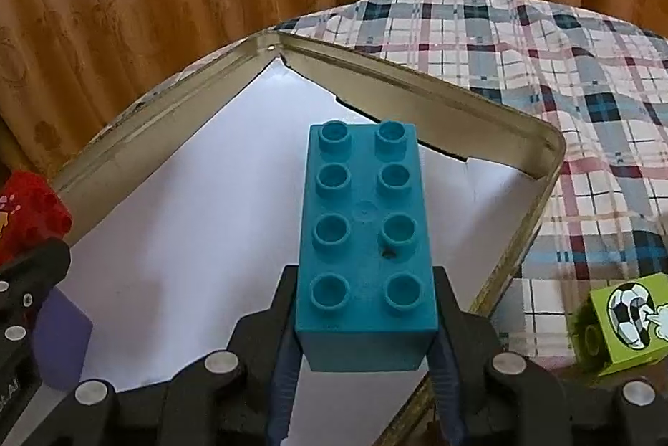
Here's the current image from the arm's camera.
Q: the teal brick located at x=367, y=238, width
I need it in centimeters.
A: Approx. 3.1 centimeters
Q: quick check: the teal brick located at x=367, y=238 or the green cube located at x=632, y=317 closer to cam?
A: The teal brick
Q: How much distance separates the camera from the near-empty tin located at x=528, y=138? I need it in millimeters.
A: Approx. 193 millimeters
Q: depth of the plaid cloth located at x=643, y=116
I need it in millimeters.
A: Approx. 243 millimeters
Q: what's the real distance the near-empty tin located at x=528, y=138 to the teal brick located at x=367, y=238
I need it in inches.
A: Approx. 4.8 inches
